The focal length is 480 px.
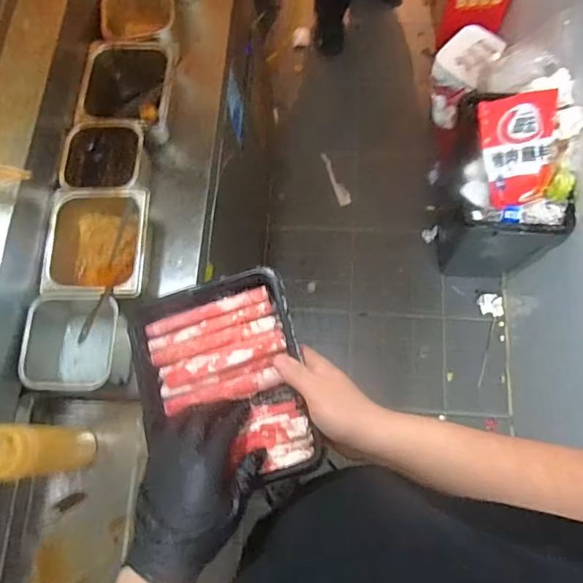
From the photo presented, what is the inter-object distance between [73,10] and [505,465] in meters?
0.916

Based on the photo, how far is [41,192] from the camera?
737 millimetres

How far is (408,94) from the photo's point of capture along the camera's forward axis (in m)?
1.662

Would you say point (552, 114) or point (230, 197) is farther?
point (230, 197)

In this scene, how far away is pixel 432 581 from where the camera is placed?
419 millimetres

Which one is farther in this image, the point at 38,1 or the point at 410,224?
the point at 410,224

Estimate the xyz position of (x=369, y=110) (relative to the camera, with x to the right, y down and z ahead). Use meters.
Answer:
(0.278, -0.646, 1.705)

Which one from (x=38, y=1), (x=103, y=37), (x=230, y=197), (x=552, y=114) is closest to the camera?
(x=38, y=1)

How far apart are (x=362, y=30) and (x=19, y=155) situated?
136.8cm

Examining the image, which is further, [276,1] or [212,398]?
[276,1]

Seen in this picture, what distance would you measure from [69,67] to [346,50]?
1169 mm

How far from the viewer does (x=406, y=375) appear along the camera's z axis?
1.476 meters

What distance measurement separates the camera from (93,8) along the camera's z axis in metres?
0.837

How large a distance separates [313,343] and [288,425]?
3.466 feet

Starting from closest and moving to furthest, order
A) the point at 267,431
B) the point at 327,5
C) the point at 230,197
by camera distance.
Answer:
the point at 267,431
the point at 230,197
the point at 327,5

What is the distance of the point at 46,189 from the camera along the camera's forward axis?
747 mm

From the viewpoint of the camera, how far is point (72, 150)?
31.22 inches

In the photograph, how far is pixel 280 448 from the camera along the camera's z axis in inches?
18.42

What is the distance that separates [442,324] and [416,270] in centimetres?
18.7

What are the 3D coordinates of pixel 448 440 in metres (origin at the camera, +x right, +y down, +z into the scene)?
(0.137, 0.129, 0.415)

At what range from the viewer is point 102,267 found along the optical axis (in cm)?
80.2

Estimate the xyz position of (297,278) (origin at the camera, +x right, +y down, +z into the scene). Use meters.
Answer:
(0.020, -0.041, 1.544)

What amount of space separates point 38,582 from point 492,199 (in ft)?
3.621
